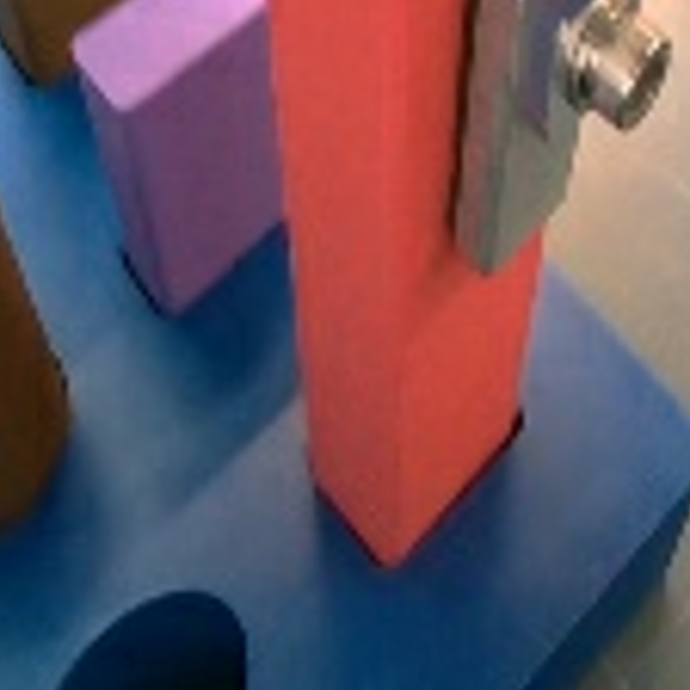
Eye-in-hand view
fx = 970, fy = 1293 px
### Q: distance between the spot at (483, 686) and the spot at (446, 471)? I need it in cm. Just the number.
3.2

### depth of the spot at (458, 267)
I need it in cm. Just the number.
15.4

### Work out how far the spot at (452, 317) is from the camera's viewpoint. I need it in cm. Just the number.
15.9

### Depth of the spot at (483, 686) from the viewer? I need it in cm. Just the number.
18.5

